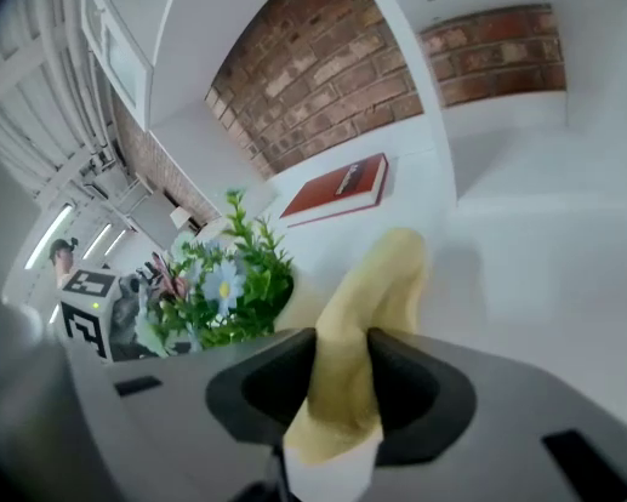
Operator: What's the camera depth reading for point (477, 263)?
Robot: approximately 14.8 centimeters
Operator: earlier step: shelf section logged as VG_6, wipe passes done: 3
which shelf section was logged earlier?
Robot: VG_6
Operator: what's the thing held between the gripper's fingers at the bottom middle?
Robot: a yellow cloth
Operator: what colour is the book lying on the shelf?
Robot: red
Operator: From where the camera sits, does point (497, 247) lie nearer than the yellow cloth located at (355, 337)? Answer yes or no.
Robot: no
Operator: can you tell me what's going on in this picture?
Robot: a gripper is holding a yellow cloth over a white shelf with a book and a potted plant with flowers on it, and there's a brick wall behind.
